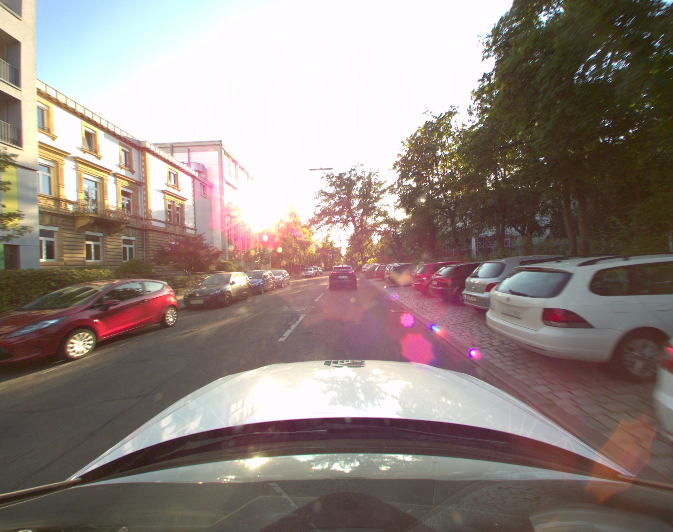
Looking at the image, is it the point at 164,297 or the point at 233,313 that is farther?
the point at 233,313

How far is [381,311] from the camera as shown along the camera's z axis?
27.4 feet

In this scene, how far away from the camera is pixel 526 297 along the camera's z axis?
3.51 m

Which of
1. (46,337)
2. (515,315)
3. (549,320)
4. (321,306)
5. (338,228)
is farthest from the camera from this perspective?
(338,228)

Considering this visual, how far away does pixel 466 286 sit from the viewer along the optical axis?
6908mm

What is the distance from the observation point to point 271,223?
43.7 m

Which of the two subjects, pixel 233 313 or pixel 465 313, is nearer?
pixel 465 313

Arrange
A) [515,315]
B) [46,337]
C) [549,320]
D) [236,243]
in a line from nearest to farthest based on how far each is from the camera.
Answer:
[549,320] → [515,315] → [46,337] → [236,243]

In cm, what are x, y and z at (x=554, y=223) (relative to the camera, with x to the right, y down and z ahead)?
(1890, -356, 2235)

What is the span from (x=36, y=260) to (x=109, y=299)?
41.2 feet

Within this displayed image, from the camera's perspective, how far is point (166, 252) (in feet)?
63.1

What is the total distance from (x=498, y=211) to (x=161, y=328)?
19.8 metres

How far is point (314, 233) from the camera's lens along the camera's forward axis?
141 feet

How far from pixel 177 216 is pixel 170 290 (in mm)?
22481

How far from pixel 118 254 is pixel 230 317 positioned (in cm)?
1775

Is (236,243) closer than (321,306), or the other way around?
(321,306)

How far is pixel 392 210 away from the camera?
23836 millimetres

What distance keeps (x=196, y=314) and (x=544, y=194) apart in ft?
42.6

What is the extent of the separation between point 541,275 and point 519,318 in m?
1.17

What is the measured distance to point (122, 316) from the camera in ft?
18.9

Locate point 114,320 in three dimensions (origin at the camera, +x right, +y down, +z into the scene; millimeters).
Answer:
(-4945, 1212, 5482)

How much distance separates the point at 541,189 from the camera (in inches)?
352

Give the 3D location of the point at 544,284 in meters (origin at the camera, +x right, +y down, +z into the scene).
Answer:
(2.73, 0.27, 3.39)
